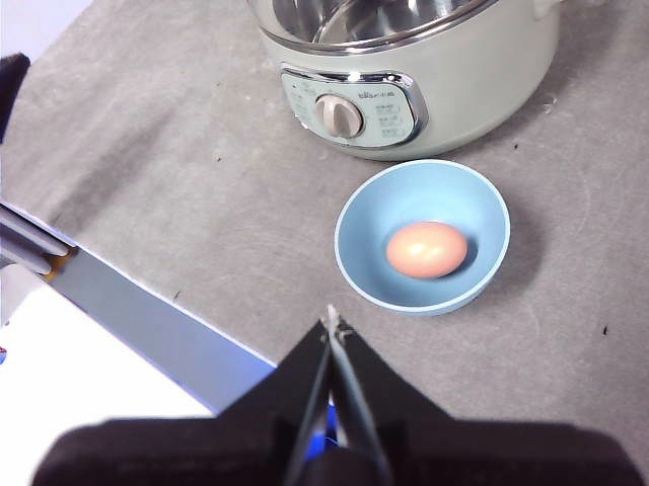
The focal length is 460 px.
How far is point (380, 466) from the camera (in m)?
0.071
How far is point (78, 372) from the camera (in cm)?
41.8
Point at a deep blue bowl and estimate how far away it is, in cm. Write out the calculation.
Position in the image: (357, 228)
Edges: (345, 205), (499, 267)
Size in pixels = sqrt((499 - 345)^2 + (267 - 205)^2) = 166 px
Real size ≈ 12.0 cm
Distance = focal length * real size / size in pixels = 460 * 12.0 / 166 = 33.3 cm
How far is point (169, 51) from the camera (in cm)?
63.7
